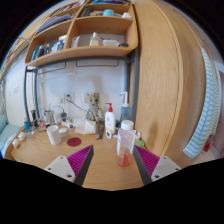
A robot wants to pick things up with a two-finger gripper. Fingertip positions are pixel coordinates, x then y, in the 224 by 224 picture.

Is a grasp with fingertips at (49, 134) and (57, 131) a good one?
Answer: No

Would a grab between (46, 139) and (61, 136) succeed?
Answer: No

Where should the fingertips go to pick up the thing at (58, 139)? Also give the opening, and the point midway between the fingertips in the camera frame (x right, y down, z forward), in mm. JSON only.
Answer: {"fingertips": [[46, 135], [60, 131]], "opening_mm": 90, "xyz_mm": [-330, 121, 400]}

